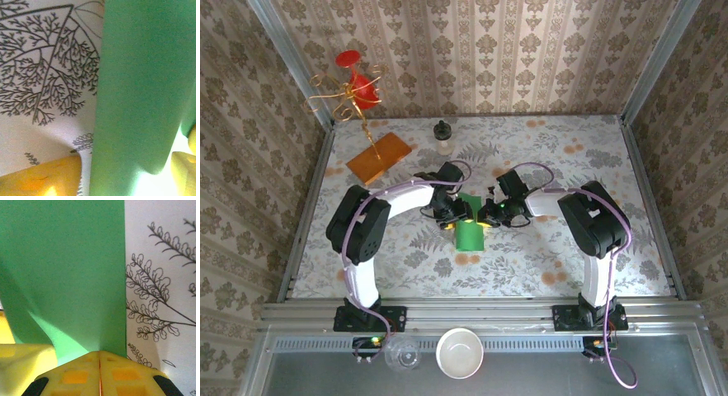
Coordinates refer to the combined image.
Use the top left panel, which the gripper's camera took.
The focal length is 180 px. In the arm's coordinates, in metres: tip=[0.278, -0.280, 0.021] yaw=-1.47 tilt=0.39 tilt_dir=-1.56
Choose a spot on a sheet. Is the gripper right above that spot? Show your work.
Sheet: at (156, 77)
Spot straight below the gripper: (124, 161)
Gap right in the image ≈ 0.012 m
Gap up in the image ≈ 0.048 m
Image right, in the arm's axes = (cos(yaw), sin(yaw)) = (cos(-1.47), sin(-1.47)) = (0.101, -0.995)
Image up, in the arm's axes = (-sin(yaw), cos(yaw)) = (0.995, 0.101)
Move = gap right · image right + gap up · image up = 0.012 · (0.101, -0.995) + 0.048 · (0.995, 0.101) = (0.049, -0.007) m
Goal = tip + move = (0.278, -0.280) + (0.049, -0.007) = (0.327, -0.287) m
Distance to move = √(0.049² + (-0.007)²) = 0.049 m
Lined up (within 0.02 m)? 0.049 ≥ 0.02, so no
